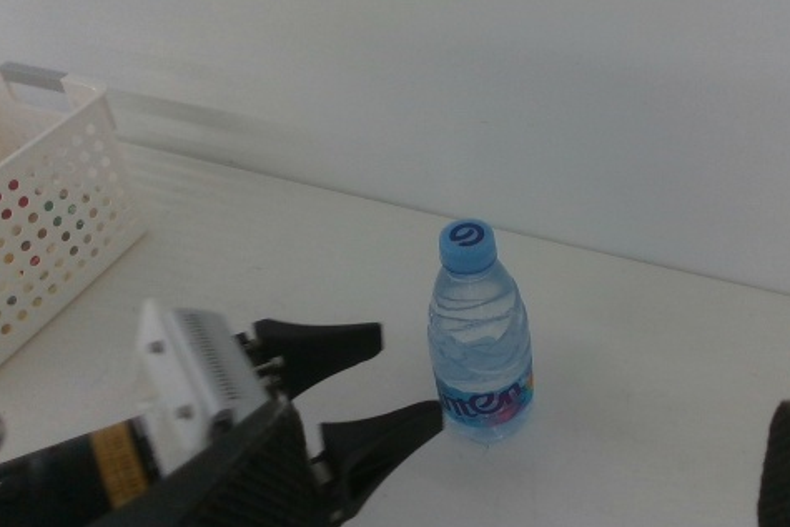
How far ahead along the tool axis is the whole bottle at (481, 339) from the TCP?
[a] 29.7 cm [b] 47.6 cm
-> [a] 29.7 cm
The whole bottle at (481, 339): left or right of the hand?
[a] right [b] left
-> [b] left
